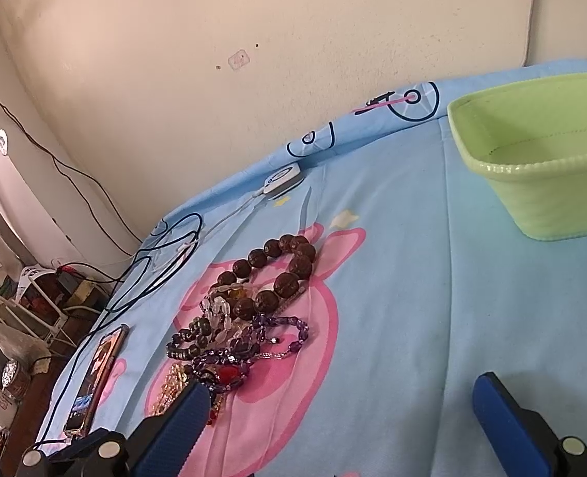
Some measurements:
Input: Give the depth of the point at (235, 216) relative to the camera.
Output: About 469 millimeters from the camera.
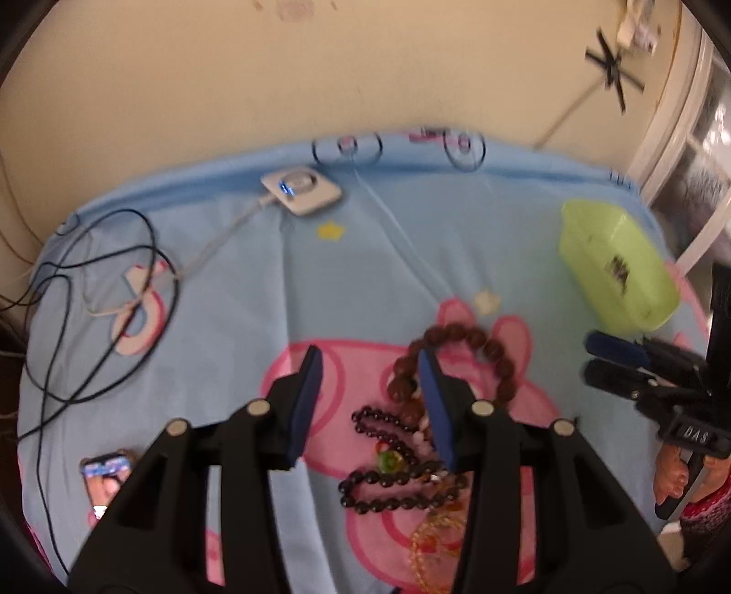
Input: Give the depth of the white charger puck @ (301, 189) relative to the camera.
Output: About 281 millimeters from the camera.
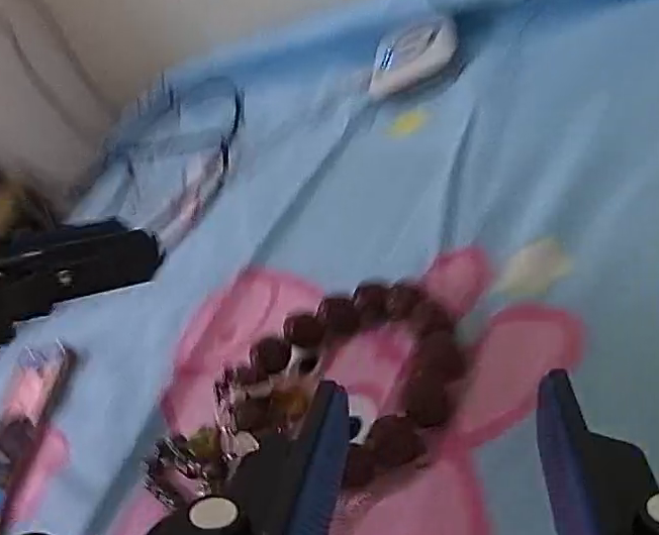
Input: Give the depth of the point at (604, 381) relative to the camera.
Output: About 168 millimeters from the camera.
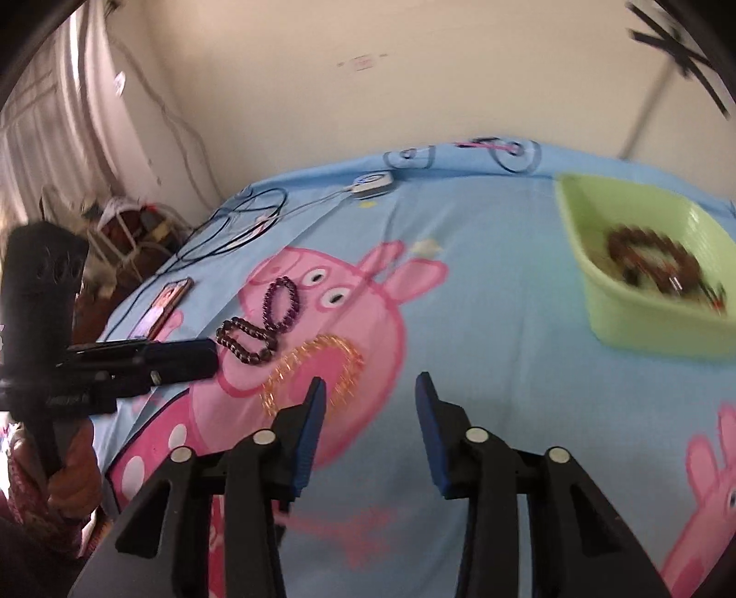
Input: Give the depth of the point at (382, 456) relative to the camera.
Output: About 123 millimeters from the camera.
